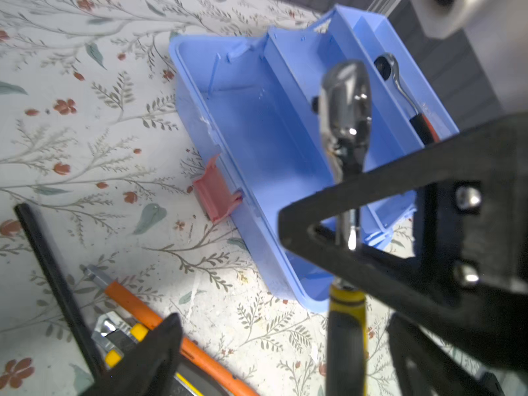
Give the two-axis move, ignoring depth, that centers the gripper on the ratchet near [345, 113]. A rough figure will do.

0.02 metres to the right, 0.08 metres up

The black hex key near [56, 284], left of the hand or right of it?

left

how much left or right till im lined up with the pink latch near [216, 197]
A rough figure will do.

0.07 metres to the left

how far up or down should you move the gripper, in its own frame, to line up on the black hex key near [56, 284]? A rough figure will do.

0.04 metres down

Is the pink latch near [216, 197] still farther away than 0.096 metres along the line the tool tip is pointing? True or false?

true

